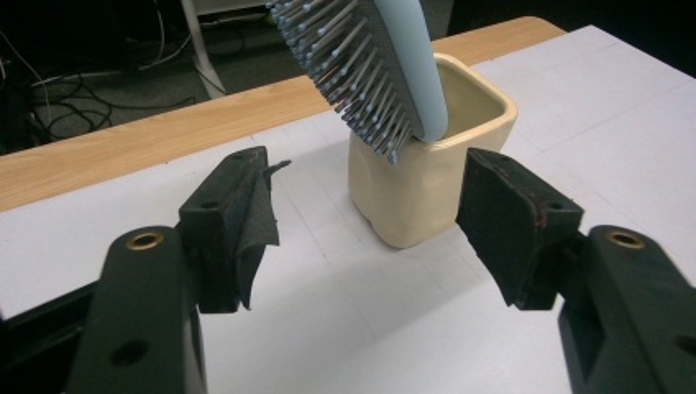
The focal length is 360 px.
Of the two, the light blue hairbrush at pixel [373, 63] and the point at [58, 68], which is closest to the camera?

The light blue hairbrush at pixel [373, 63]

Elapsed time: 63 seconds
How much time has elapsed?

63 seconds have elapsed.

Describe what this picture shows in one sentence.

A light blue hairbrush rests in a cream square cup on a white-covered table, with the two dark jaws of a gripper on either side in the foreground.

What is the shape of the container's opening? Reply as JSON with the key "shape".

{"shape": "rounded square"}

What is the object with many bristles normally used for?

Brushing hair

